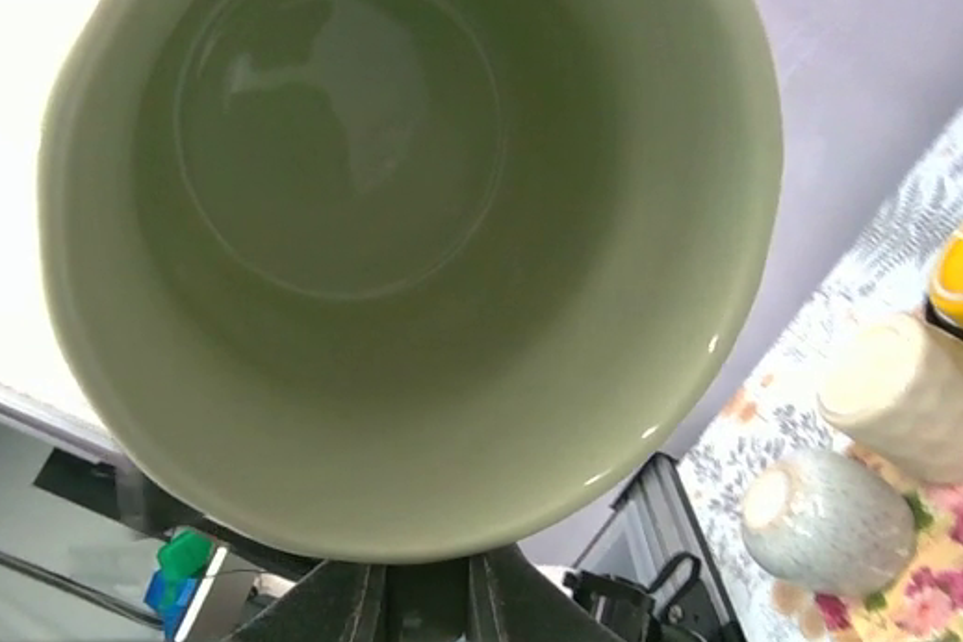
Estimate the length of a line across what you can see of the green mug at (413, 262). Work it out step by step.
Actual span ≈ 8.8 cm
Opposite edges: (43, 262), (763, 262)
Span in the image = 763 − 43 = 720 px
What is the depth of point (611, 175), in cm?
12.4
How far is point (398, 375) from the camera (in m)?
0.140
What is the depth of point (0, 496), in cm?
310.3
